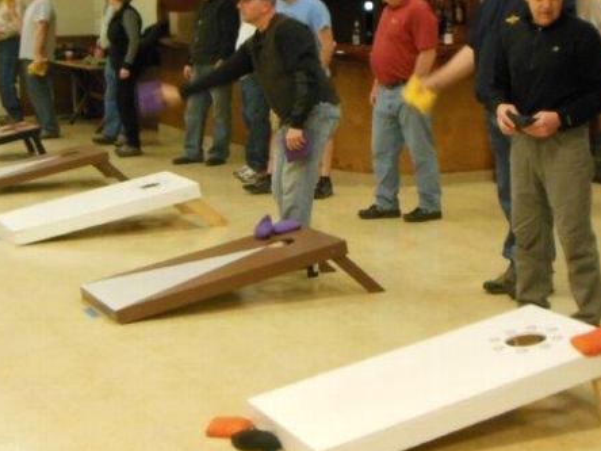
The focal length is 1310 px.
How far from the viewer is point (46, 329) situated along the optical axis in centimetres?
563

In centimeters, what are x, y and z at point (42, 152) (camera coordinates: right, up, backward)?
(-221, 63, -1127)

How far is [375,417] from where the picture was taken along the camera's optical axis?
13.2ft

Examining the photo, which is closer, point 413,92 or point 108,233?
point 413,92

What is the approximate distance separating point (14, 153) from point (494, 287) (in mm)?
6593

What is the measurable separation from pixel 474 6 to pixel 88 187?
3.48 m

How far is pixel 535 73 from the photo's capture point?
500cm

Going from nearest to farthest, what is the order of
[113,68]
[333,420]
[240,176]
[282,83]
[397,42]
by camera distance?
[333,420], [282,83], [397,42], [240,176], [113,68]

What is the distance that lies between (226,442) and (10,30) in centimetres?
951

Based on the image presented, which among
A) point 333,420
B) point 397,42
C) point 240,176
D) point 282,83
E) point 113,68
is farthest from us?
point 113,68

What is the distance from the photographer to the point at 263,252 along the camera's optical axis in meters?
5.92

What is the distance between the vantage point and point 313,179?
21.0 ft

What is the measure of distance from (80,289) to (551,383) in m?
2.78

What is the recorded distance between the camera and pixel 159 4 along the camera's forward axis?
12.9 metres

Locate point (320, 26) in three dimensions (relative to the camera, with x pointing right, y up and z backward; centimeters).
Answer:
(13, 129, -847)

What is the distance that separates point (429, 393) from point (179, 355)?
1.39 metres

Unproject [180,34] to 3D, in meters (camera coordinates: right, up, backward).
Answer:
(-1.14, 1.82, -12.45)

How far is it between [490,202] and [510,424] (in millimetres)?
4340

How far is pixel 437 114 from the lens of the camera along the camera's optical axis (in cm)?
948

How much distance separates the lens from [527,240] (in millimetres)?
5256

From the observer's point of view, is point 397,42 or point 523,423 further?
point 397,42

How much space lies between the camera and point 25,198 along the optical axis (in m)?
8.99

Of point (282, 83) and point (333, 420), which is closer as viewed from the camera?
point (333, 420)
